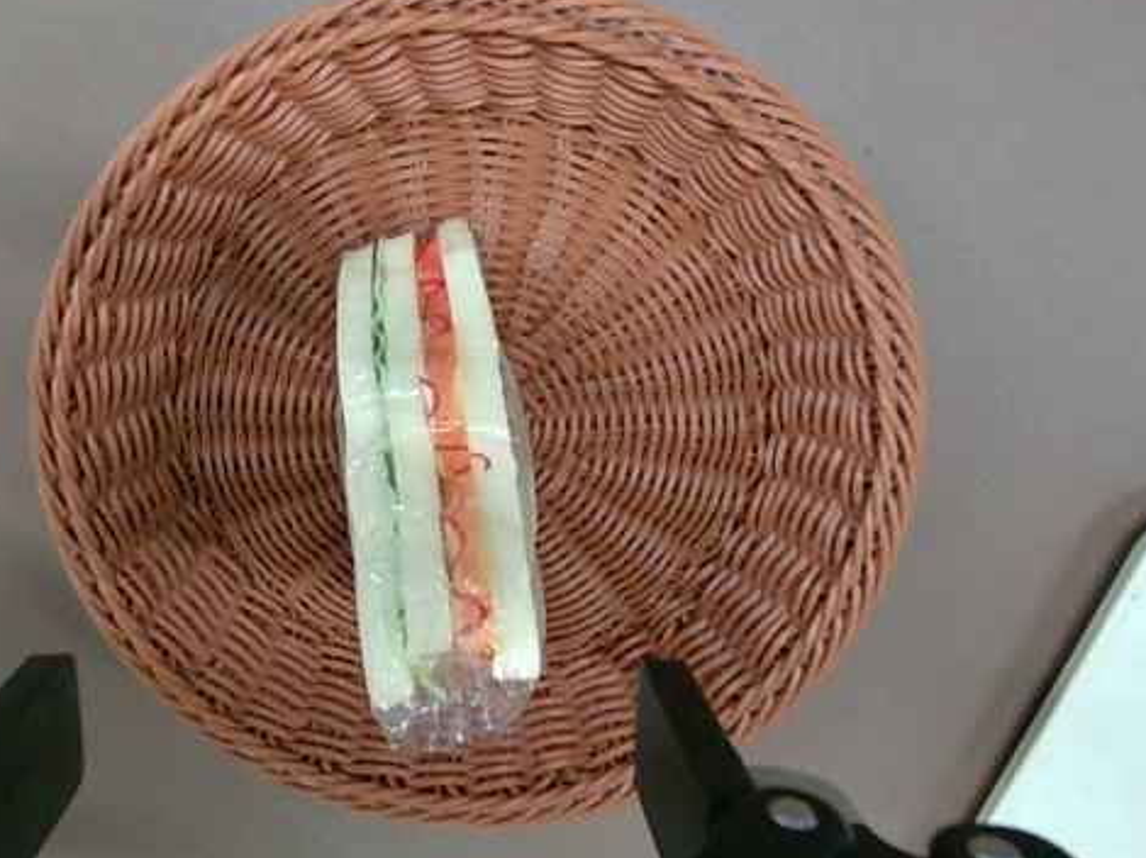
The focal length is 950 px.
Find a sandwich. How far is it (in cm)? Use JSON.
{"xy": [430, 478], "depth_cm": 26.9}
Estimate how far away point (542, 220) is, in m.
0.330
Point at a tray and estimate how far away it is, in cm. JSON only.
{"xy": [1137, 749], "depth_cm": 39.2}
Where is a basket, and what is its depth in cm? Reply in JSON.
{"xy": [720, 259], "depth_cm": 33.6}
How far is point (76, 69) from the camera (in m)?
0.336
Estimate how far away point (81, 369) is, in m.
0.315
